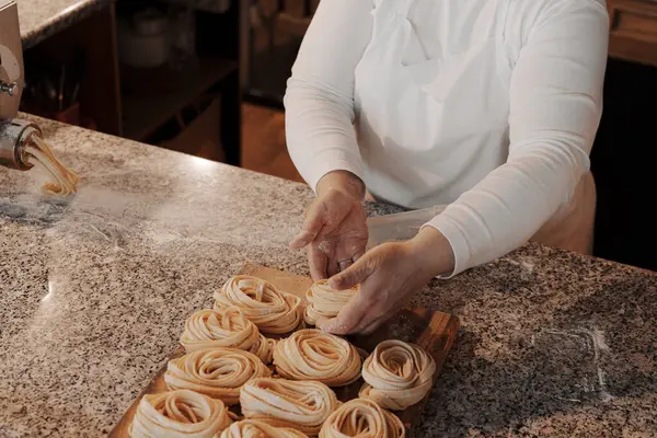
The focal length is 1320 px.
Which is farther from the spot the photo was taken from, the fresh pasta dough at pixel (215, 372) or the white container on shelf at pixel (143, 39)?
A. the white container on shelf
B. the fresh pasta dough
A
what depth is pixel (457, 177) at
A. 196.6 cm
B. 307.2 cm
A
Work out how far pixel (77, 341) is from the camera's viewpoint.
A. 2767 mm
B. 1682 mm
B
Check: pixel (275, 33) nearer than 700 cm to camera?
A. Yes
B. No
A
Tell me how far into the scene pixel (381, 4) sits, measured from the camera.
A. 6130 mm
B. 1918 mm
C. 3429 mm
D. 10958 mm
B
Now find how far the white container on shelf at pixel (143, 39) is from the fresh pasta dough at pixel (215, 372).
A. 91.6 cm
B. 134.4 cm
B
